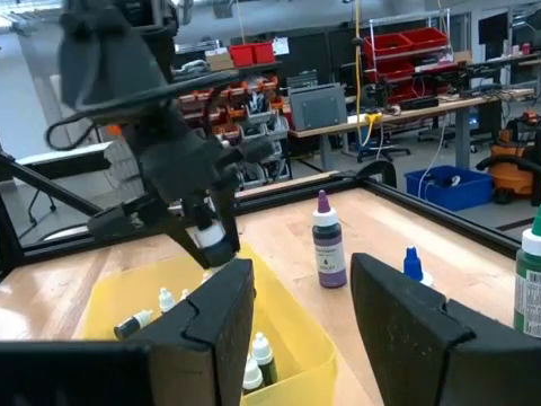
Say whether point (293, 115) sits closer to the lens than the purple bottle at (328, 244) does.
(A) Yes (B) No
B
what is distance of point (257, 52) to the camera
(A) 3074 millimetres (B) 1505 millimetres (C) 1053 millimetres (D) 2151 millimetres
D
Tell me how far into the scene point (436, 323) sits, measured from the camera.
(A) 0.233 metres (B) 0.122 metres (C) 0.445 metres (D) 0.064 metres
D
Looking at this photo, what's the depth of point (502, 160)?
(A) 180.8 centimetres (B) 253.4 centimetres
B
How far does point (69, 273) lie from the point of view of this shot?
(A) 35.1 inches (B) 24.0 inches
B
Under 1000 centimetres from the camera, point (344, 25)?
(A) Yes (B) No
A
